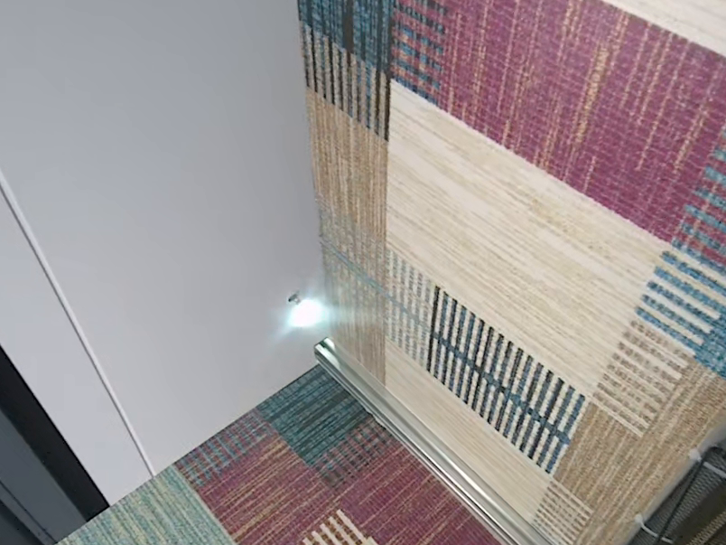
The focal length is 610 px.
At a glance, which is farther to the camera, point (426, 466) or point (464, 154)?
point (426, 466)

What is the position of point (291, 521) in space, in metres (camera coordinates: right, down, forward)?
(-0.101, 0.334, 0.848)

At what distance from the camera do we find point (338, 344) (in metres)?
1.01

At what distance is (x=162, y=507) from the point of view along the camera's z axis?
2.838 feet

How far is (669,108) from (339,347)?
681mm

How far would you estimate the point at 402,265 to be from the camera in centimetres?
75.6

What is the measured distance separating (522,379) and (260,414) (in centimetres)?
46.2

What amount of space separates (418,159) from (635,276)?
24.8 cm

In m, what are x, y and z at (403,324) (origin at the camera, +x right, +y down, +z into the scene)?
(0.057, 0.068, 0.822)

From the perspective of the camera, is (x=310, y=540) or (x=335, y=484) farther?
(x=335, y=484)

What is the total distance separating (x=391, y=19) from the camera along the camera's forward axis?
58.9 cm

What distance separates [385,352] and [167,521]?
377 mm

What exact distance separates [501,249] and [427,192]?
10.0 cm

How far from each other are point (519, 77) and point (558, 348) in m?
0.25

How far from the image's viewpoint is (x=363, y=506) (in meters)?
0.86

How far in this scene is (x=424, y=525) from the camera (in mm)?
843

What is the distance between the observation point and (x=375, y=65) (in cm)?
63.0

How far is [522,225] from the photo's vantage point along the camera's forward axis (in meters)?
0.58

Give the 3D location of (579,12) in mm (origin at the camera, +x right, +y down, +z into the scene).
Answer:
(156, -170, 450)

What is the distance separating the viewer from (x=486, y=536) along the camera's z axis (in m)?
0.83

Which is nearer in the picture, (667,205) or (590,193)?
(667,205)

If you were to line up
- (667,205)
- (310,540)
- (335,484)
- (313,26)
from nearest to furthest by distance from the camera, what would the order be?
(667,205) → (313,26) → (310,540) → (335,484)

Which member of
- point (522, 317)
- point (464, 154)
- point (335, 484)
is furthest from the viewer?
point (335, 484)
